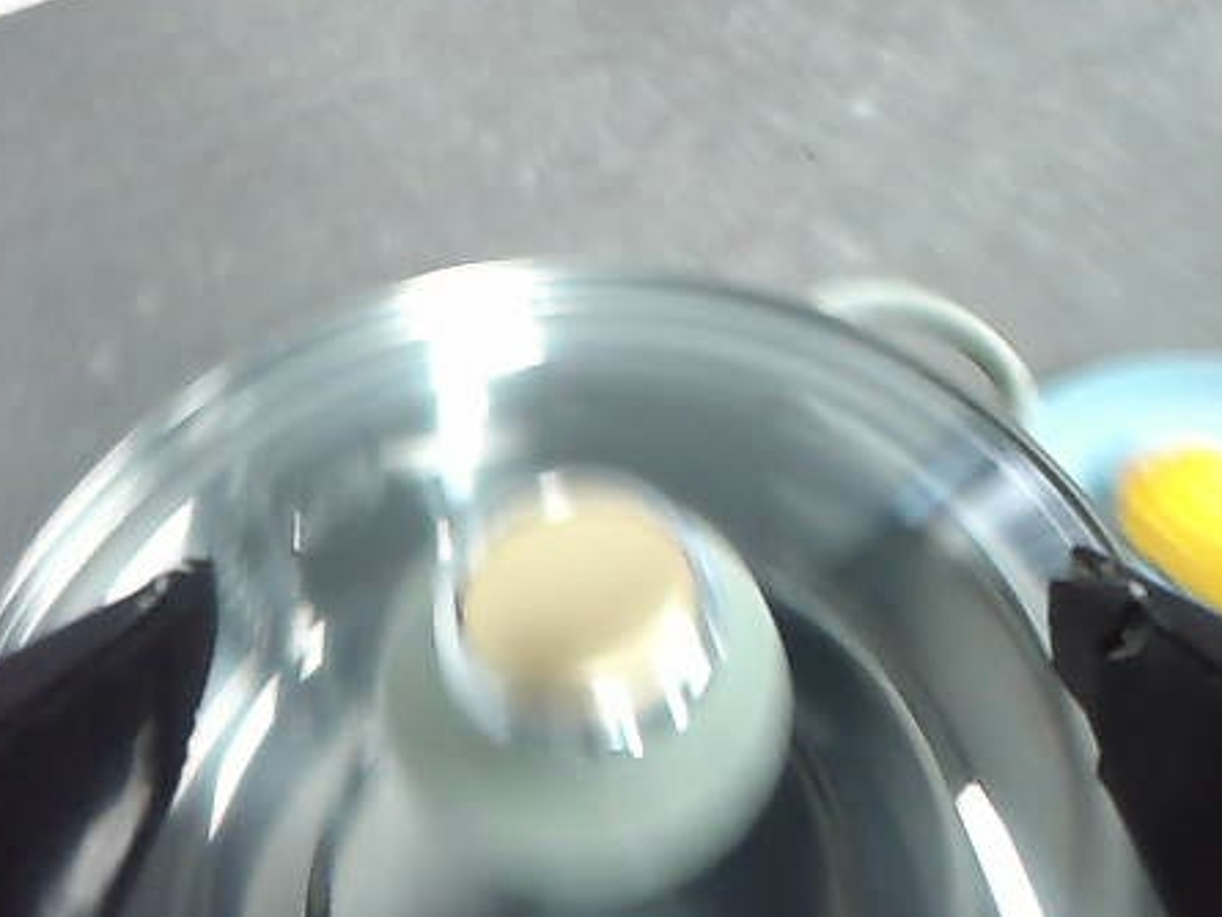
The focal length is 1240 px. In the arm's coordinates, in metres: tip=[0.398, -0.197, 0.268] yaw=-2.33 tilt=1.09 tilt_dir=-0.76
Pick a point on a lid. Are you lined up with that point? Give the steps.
Lid: pixel (940, 849)
Where the gripper would land, going straight down: (647, 903)
Offset right in the image ~ 0.072 m
Offset up in the image ~ 0.045 m
Image right, in the arm's axes = (cos(yaw), sin(yaw)) = (cos(-2.33), sin(-2.33)) = (-0.688, -0.725)
Image up, in the arm's axes = (-sin(yaw), cos(yaw)) = (0.725, -0.688)
Move = offset right * image right + offset up * image up = 0.072 * (-0.688, -0.725) + 0.045 * (0.725, -0.688) = (-0.017, -0.083) m
New position = tip + move = (0.398, -0.197) + (-0.017, -0.083) = (0.381, -0.280) m
Distance to move = sqrt((-0.017)**2 + (-0.083)**2) = 0.085 m
Lined up (within 0.02 m)? 0.085 >= 0.02, so no
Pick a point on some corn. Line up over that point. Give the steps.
Corn: pixel (1204, 517)
Where the gripper would land, going straight down: (647, 903)
Offset right in the image ~ 0.175 m
Offset up in the image ~ 0.152 m
Image right, in the arm's axes = (cos(yaw), sin(yaw)) = (cos(-2.33), sin(-2.33)) = (-0.688, -0.725)
Image up, in the arm's axes = (-sin(yaw), cos(yaw)) = (0.725, -0.688)
Move = offset right * image right + offset up * image up = 0.175 * (-0.688, -0.725) + 0.152 * (0.725, -0.688) = (-0.010, -0.231) m
New position = tip + move = (0.398, -0.197) + (-0.010, -0.231) = (0.388, -0.428) m
Distance to move = sqrt((-0.010)**2 + (-0.231)**2) = 0.231 m
Already lined up (within 0.02 m)? 0.231 >= 0.02, so no
